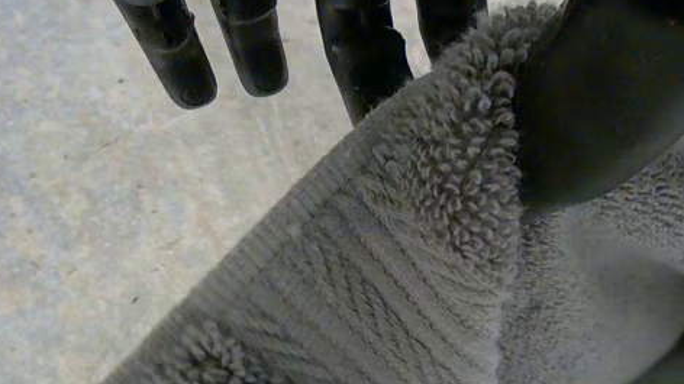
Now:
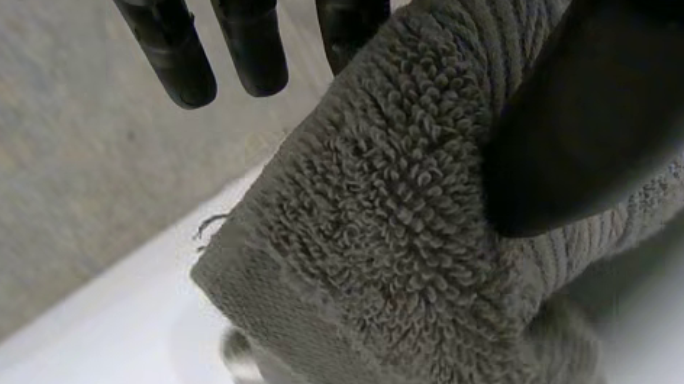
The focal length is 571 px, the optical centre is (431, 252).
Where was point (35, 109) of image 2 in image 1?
[53, 264]
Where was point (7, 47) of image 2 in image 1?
[47, 206]
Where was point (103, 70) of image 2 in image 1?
[128, 237]
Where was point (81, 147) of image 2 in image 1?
[85, 304]
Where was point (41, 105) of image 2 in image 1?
[59, 260]
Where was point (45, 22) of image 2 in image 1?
[88, 189]
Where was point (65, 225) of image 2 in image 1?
[44, 377]
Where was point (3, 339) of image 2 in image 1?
out of view
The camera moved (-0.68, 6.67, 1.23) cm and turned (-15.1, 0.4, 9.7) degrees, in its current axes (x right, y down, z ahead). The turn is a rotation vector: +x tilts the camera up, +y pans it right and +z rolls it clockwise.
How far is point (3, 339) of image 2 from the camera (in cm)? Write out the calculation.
Match in image 1: out of view, so can't triangulate
Estimated depth ≈ 57.4 cm
